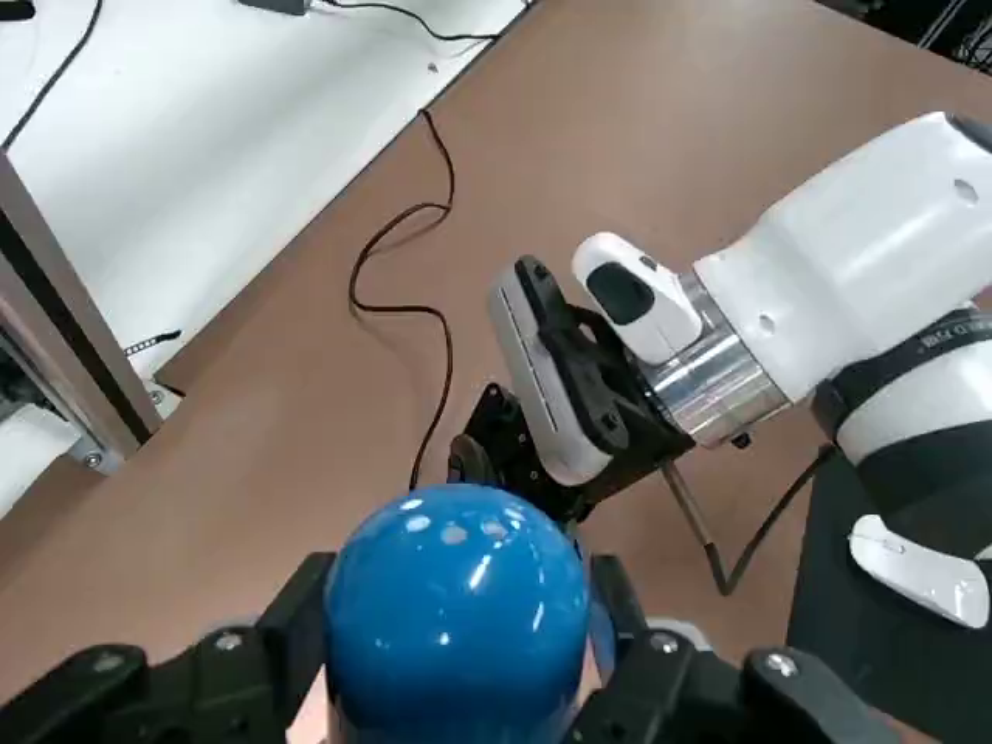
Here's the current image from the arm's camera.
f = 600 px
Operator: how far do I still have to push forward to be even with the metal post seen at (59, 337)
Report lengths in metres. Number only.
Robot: 0.166
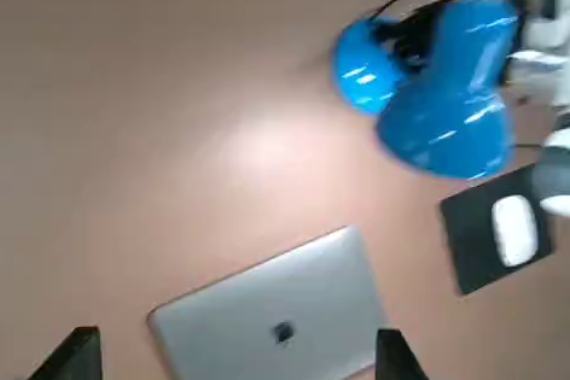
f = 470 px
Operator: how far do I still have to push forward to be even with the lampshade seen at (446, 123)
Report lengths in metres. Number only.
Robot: 0.201
